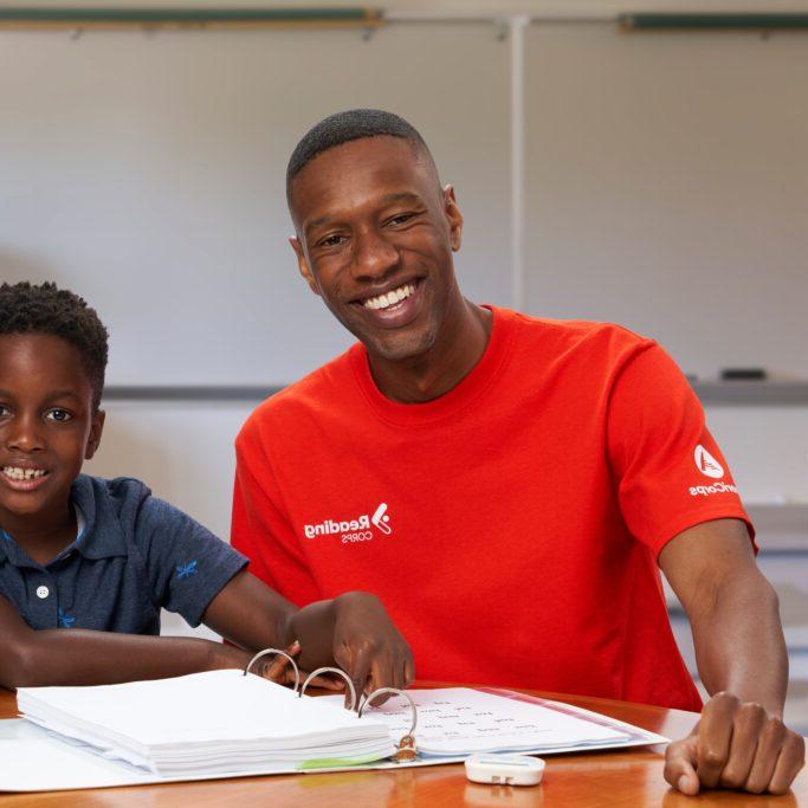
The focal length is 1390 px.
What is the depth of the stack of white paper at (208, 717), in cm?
112.4
